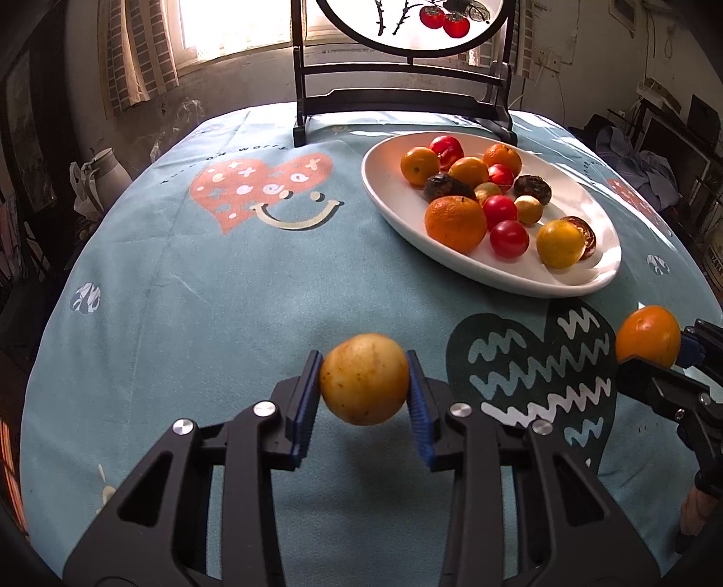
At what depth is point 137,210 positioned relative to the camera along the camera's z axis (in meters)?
0.22

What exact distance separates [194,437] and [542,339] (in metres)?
0.19

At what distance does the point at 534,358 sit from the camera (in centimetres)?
14.5

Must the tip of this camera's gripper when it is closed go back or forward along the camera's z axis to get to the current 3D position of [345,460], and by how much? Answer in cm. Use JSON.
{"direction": "back", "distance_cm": 1.8}

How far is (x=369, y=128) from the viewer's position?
0.37 metres

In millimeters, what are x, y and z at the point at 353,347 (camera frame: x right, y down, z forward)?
(-3, 23, 104)

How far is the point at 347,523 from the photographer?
0.301 ft

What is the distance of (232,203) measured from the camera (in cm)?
23.1

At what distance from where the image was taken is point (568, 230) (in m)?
0.16

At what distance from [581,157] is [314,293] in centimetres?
54.0

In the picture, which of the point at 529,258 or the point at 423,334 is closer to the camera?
the point at 423,334

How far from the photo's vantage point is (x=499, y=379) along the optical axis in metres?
0.14

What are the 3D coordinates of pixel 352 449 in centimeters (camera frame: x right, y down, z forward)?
(-0.4, 7.8, 11.6)

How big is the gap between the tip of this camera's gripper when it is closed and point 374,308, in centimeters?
4.3

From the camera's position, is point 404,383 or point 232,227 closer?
point 404,383

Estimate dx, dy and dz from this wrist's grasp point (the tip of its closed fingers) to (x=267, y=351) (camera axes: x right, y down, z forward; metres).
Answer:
(-0.053, 0.002, 0.016)

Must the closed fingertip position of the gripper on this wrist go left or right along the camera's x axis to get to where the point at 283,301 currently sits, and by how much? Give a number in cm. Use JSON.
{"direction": "left", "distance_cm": 4.9}

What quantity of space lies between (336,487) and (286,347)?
8.1 cm

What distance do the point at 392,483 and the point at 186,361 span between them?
0.433 feet

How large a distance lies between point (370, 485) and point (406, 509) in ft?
0.07

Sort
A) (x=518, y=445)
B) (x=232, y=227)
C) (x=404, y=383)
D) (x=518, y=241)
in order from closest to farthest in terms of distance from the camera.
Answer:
1. (x=518, y=445)
2. (x=404, y=383)
3. (x=518, y=241)
4. (x=232, y=227)

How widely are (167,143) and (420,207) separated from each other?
981mm

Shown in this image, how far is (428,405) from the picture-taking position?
0.08 meters

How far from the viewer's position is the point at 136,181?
27.9cm

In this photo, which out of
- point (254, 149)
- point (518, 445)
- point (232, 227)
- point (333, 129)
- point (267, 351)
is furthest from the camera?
point (333, 129)

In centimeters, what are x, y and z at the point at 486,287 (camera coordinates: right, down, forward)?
(8.5, 0.1, 17.5)

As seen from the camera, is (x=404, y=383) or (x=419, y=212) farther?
(x=419, y=212)
